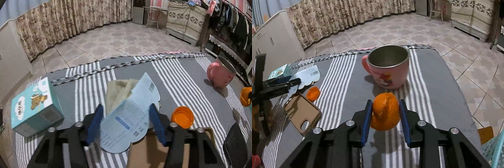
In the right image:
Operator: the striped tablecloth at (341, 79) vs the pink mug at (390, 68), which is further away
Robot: The farther one is the striped tablecloth.
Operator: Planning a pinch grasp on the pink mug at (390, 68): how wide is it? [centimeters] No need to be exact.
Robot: 8 cm
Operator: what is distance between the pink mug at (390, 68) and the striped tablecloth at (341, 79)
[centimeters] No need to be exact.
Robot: About 16 cm.
